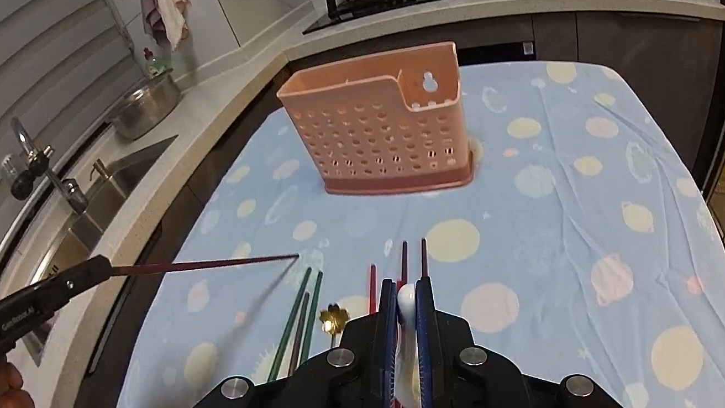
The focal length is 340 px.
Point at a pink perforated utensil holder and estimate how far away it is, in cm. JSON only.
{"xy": [378, 122], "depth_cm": 33.1}
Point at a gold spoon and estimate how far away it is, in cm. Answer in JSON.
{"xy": [336, 317], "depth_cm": 29.4}
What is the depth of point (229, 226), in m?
0.434
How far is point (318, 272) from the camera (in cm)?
34.3
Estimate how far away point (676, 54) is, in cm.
68.1
